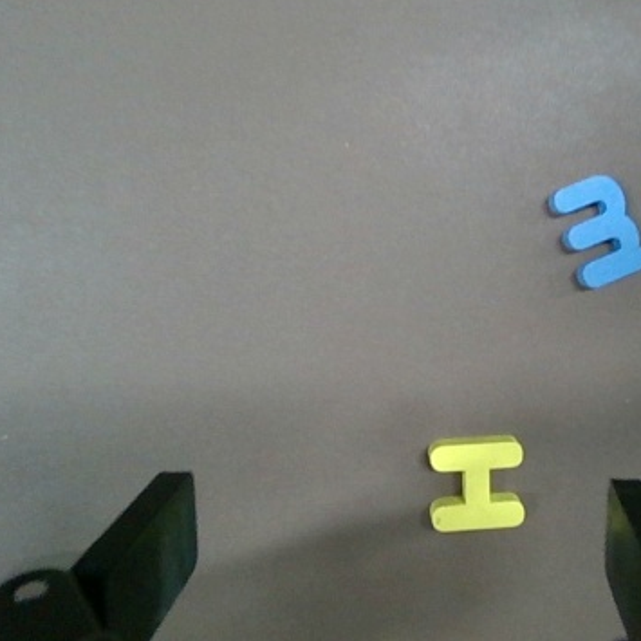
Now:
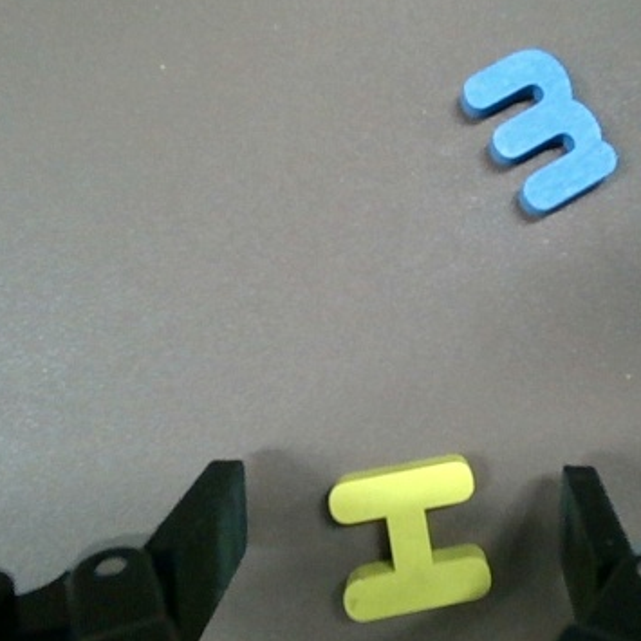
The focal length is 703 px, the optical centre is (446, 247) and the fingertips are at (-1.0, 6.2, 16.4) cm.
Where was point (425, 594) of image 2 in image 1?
[484, 520]
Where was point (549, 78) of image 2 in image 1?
[612, 198]
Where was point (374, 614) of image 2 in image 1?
[451, 528]
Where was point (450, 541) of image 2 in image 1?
[502, 488]
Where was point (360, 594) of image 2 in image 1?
[442, 515]
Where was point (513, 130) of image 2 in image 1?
[582, 231]
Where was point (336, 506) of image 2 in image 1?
[433, 461]
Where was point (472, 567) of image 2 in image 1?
[513, 507]
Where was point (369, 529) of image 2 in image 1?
[451, 475]
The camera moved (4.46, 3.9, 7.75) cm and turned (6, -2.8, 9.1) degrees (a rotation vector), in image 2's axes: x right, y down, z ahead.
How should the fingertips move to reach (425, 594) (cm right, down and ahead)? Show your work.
In image 1: (484, 520)
Lens distortion: small
With the camera's turn undone = (484, 520) rotated by (-6, 2.8, -9.1) degrees = (572, 597)
Disparity in x = 572 − 425 = 147 px
Pixels from centre = 572 − 446 = 126 px
Depth = (focal length × move right − pixels from centre × move ahead) ÷ disparity = (703 × 4.46 − 126 × 7.75) ÷ 147 = (3135.38 − 976.5) ÷ 147 = 2158.88 ÷ 147 = 14.7 cm
Right of the camera = (x − centre x) × depth ÷ focal length = (425 − 446) × 14.7 ÷ 703 = -0.4 cm
Down from the camera = (y − centre y) × depth ÷ focal length = (594 − 247) × 14.7 ÷ 703 = 7.3 cm
From the fingertips = (right, down, depth) − fingertips = (-0.4, 7.3, 14.7) − (-1.0, 6.2, 16.4) = (0.6, 1.1, -1.7) cm
Would closing now pinch that exact spot? yes
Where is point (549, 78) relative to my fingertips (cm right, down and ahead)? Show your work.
In image 1: (612, 198)
Lens distortion: small
With the camera's turn undone = (612, 198) rotated by (-6, 2.8, -9.1) degrees = (644, 243)
Disparity in y = 243 − 78 = 165 px
Pixels from centre = 243 − 247 = -4 px
Depth = (focal length × move down − pixels from centre × move ahead) ÷ disparity = (703 × 3.9 − (-4) × 7.75) ÷ 165 = (2741.7 − (-31)) ÷ 165 = 2772.7 ÷ 165 = 16.8 cm
Right of the camera = (x − centre x) × depth ÷ focal length = (549 − 446) × 16.8 ÷ 703 = 2.5 cm
Down from the camera = (y − centre y) × depth ÷ focal length = (78 − 247) × 16.8 ÷ 703 = -4.0 cm
From the fingertips = (right, down, depth) − fingertips = (2.5, -4.0, 16.8) − (-1.0, 6.2, 16.4) = (3.5, -10.2, 0.4) cm
Would closing now pinch that exact spot? no
